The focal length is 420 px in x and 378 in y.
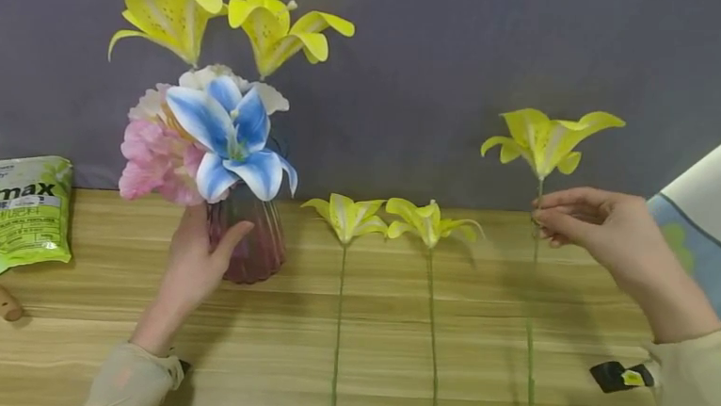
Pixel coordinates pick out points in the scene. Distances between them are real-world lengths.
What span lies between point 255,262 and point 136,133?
0.233 metres

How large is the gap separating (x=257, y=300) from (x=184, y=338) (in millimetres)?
104

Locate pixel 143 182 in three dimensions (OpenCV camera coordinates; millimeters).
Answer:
(-178, -20, 330)

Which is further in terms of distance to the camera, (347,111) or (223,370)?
(347,111)

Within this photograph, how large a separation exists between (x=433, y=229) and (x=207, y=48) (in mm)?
362

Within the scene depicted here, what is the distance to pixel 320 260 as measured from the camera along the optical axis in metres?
0.577

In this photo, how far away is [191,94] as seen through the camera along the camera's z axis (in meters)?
0.309

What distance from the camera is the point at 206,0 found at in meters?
0.337

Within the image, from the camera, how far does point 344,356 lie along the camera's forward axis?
489 mm

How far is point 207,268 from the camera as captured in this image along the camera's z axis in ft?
1.317

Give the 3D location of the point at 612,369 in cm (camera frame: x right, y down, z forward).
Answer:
(23.1, 17.3, 42.2)

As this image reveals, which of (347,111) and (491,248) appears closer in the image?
(491,248)

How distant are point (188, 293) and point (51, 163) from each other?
0.383 meters

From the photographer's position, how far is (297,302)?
530 mm

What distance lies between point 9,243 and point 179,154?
35.2 centimetres

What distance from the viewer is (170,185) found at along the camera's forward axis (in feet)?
1.130

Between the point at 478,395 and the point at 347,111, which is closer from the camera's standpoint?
the point at 478,395

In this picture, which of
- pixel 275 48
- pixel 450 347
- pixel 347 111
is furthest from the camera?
pixel 347 111

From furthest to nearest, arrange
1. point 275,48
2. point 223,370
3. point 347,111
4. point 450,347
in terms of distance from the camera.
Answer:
1. point 347,111
2. point 450,347
3. point 223,370
4. point 275,48

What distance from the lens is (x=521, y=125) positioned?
49.1cm

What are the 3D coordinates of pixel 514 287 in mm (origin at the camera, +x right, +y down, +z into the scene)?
(206, 128, 610)

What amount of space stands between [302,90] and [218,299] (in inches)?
34.53

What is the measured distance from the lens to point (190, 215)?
0.421 meters
